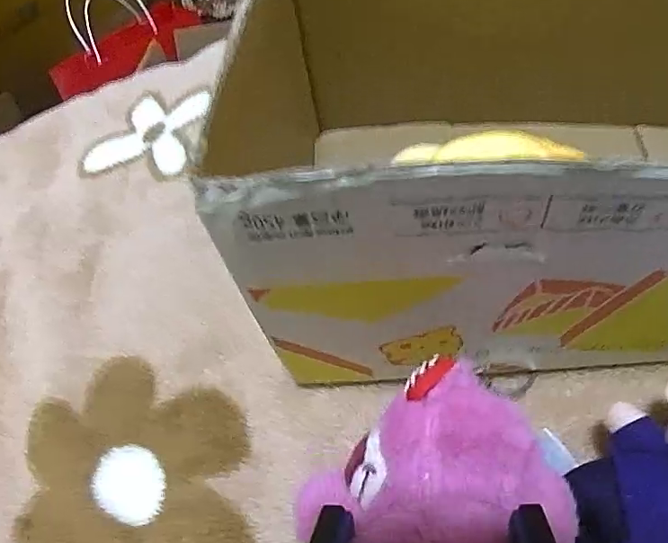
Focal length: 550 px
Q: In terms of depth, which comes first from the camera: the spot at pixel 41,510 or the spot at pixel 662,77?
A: The spot at pixel 41,510.
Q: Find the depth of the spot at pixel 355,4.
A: 8.6 in.
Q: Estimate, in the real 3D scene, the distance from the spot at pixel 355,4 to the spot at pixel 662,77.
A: 5.9 in.
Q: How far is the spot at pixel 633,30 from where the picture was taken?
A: 8.3 in.
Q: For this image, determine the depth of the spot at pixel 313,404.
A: 8.1 in.
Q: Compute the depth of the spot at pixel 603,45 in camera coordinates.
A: 8.7 in.
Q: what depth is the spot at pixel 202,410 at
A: 8.3 in.
